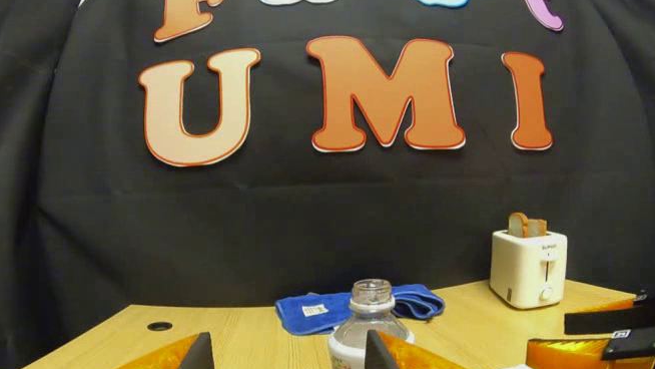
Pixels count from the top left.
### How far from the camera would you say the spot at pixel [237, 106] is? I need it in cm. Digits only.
71.6

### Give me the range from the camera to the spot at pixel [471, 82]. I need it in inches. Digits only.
30.0

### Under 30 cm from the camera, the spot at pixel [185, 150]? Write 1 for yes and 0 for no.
0

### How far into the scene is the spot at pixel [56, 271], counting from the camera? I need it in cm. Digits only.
63.3

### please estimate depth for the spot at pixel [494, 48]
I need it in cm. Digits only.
78.2

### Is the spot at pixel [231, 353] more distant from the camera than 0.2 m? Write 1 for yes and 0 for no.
1

